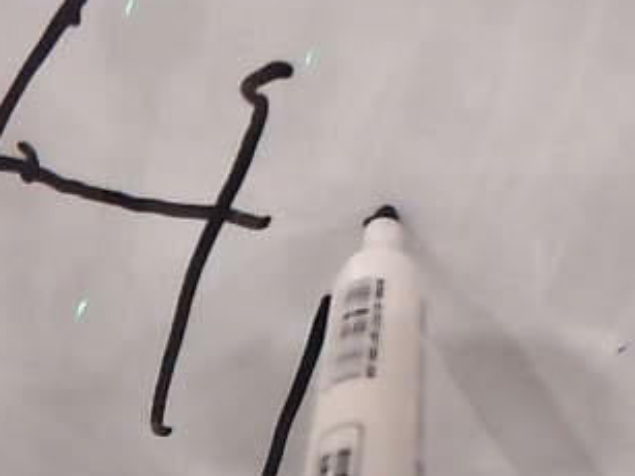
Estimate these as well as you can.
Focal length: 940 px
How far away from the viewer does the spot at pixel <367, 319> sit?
13.3 cm

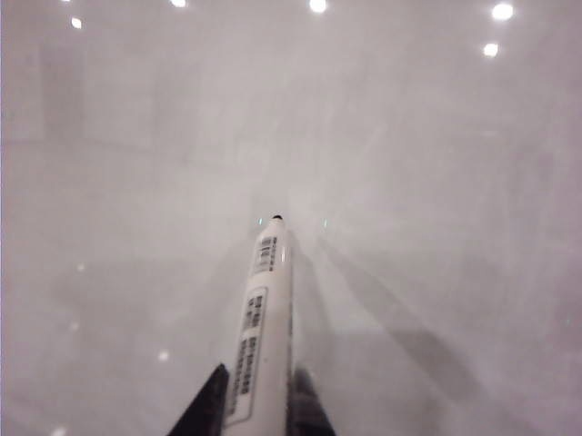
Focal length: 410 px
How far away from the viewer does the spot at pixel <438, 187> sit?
17.5 cm

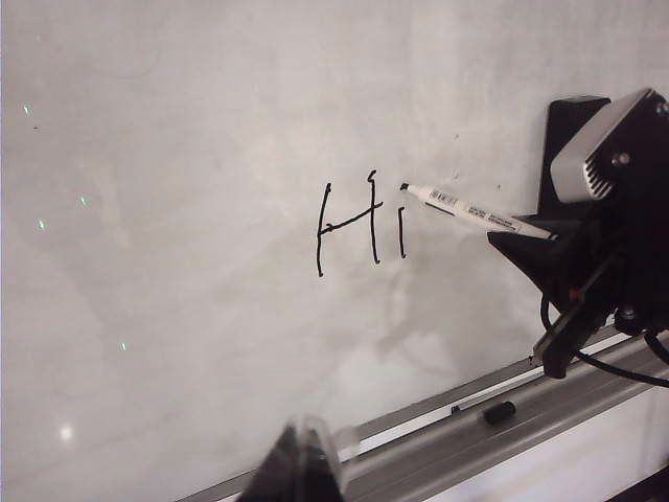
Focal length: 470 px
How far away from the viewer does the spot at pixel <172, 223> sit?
32.6 cm

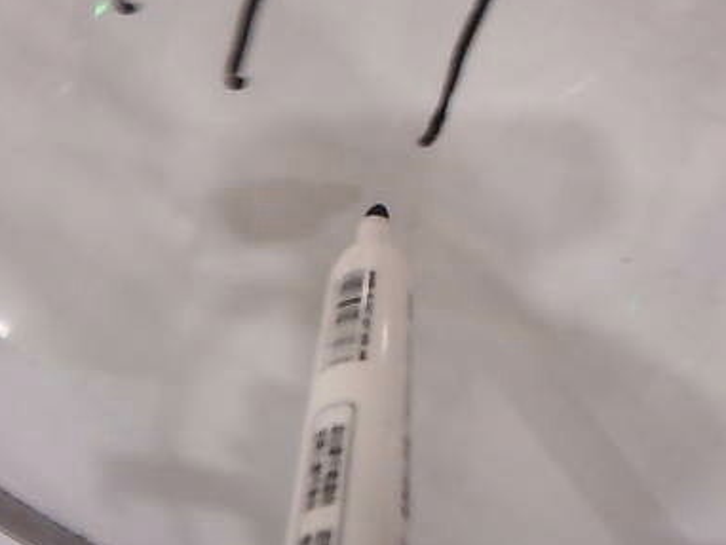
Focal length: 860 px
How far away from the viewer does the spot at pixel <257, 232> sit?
19.5 cm

